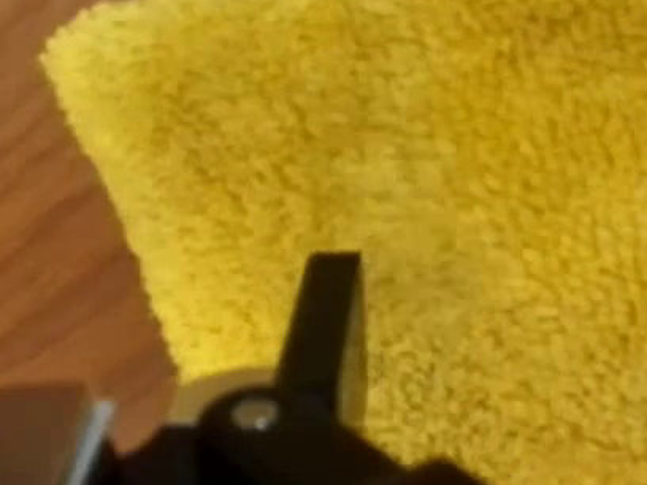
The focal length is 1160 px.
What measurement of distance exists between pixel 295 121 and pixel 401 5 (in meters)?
0.03

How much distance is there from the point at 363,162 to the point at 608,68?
0.04 meters

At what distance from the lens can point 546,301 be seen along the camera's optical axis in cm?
17.2

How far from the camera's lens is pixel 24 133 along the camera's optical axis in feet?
0.69

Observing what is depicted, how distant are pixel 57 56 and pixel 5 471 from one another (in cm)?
9.5

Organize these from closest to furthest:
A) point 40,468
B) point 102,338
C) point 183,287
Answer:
1. point 40,468
2. point 183,287
3. point 102,338

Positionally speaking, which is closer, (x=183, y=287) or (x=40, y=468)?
(x=40, y=468)

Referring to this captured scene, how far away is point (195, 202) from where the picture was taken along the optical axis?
18.6 centimetres

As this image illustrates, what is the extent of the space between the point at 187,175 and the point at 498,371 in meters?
0.06

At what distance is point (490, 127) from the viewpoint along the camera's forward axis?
0.17 metres

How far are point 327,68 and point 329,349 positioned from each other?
5.6 cm

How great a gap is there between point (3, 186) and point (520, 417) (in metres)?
0.10

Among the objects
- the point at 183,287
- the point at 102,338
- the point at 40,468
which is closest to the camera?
the point at 40,468

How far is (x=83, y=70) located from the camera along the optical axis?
187 mm

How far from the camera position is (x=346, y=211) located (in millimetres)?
179

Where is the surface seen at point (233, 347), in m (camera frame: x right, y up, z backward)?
(-0.014, -0.017, -0.190)

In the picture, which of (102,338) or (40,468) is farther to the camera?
(102,338)

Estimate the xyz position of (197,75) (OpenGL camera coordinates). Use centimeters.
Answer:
(-1.9, 2.6, -18.1)

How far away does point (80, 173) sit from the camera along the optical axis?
0.691 ft

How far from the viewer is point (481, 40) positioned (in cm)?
16.4

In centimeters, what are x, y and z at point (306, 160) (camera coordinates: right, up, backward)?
(-0.2, 1.3, -17.9)

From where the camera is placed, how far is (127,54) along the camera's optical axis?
0.18 metres
